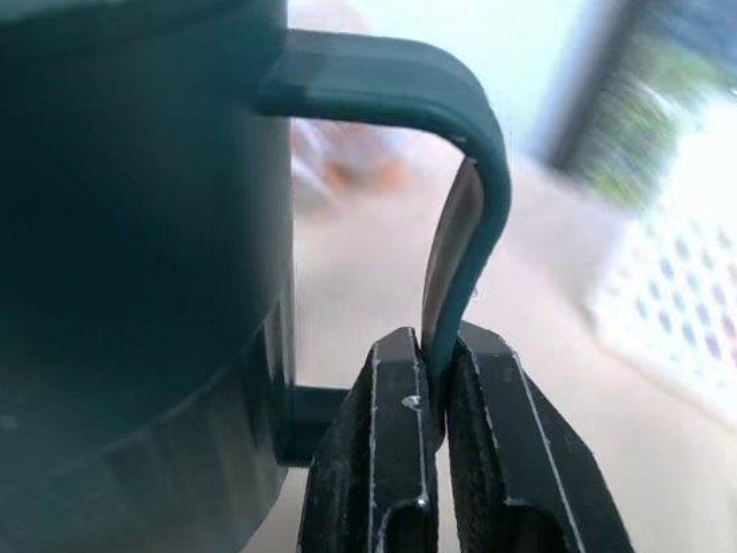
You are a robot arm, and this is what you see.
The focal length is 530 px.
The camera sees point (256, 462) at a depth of 95 mm.
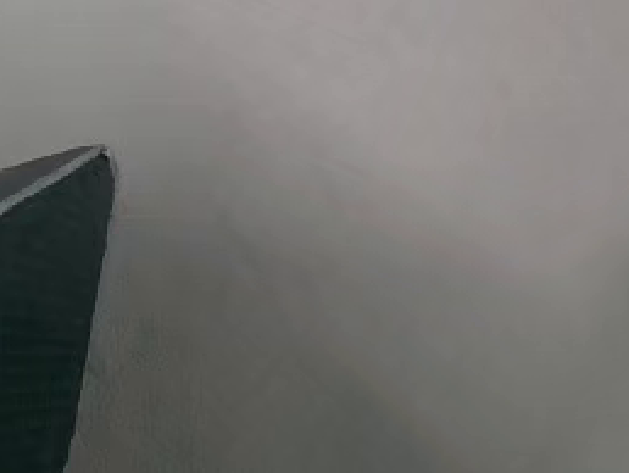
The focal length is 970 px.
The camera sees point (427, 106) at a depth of 118 mm.
